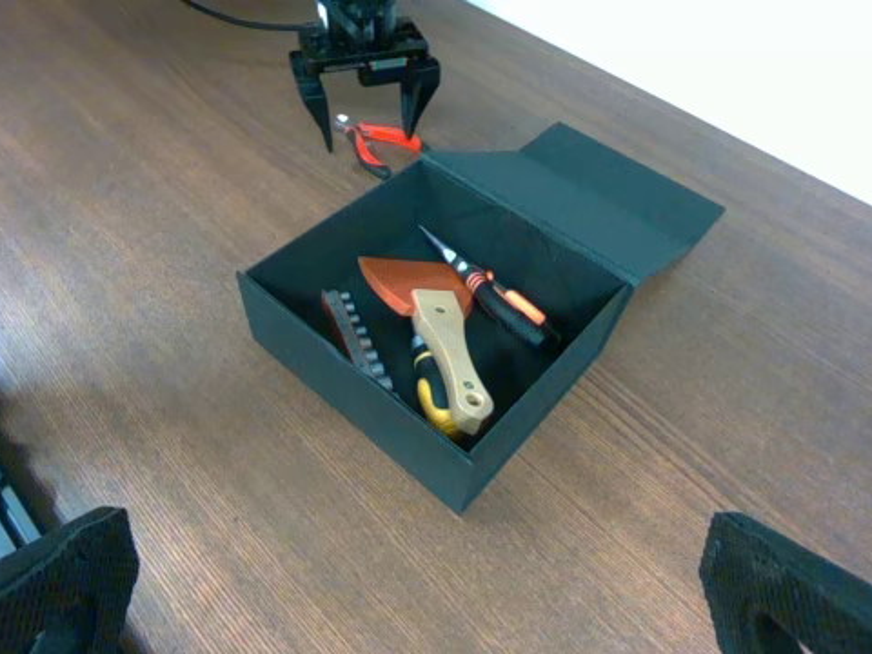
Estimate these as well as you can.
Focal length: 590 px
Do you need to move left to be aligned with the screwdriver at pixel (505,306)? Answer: No
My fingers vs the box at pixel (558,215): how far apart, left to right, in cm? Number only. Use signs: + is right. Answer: 10.7
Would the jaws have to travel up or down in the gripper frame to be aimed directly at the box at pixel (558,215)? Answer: down
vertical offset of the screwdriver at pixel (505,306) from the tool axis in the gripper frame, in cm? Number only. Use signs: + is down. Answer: 10.1
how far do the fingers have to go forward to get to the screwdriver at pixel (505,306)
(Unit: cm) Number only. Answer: 34.0
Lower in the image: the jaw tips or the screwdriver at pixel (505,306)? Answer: The jaw tips
